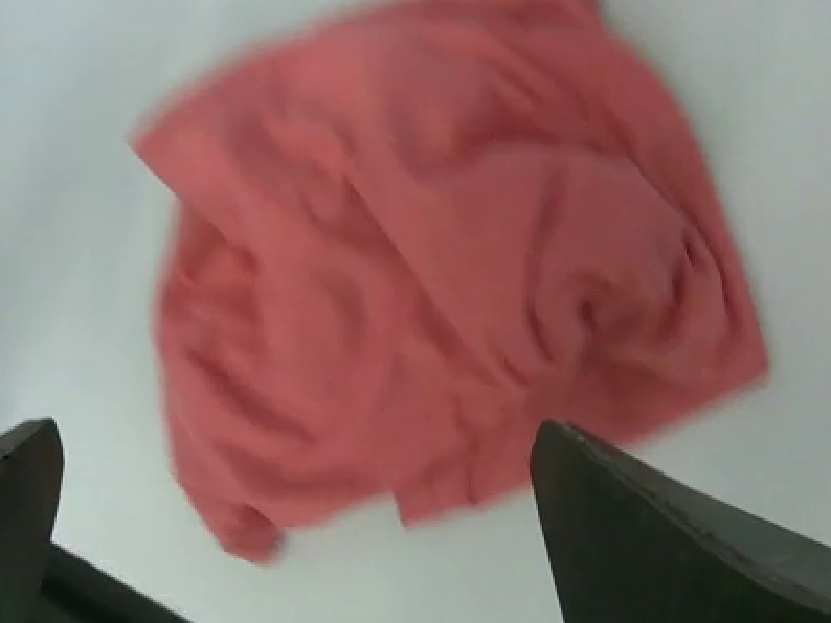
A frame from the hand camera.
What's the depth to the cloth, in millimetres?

The range from the camera to the cloth is 341 millimeters.

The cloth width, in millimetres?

The width across the cloth works out to 271 millimeters.

